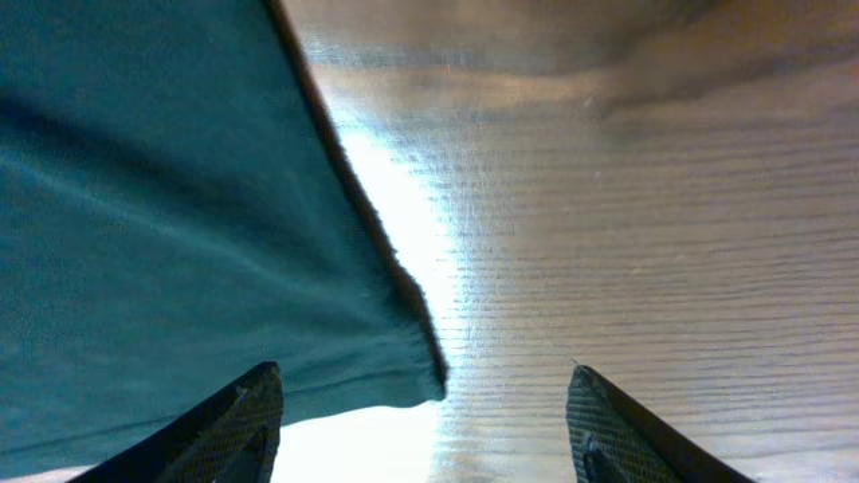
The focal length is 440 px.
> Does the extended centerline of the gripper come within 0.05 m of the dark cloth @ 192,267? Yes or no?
No.
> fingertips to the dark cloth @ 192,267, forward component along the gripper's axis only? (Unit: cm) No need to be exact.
7 cm or so.
